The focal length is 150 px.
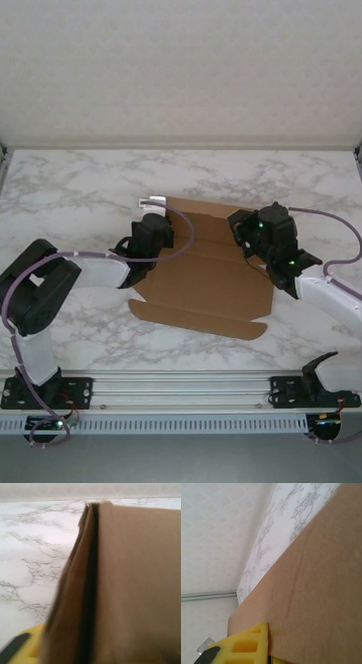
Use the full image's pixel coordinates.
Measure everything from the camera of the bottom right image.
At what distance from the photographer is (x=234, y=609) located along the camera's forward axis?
85.1cm

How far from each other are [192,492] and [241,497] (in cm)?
13.2

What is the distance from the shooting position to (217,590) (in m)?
0.838

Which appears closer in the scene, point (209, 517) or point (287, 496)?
point (287, 496)

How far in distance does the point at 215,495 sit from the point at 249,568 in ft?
0.986

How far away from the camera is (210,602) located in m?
0.822

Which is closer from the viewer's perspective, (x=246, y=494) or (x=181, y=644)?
(x=246, y=494)

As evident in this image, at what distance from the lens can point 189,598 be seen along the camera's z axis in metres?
0.775

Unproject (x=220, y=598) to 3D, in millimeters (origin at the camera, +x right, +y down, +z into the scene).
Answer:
(-297, 148, 857)

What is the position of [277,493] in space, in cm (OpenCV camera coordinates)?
(1.6, -21.7, 40.4)

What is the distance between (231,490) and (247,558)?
317 mm

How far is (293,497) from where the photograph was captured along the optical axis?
0.340 meters

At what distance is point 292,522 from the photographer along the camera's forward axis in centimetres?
34.9

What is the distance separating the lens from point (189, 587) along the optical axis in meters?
0.728

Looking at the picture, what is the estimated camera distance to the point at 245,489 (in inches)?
16.69

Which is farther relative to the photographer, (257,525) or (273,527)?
(257,525)

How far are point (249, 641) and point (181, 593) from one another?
0.827m
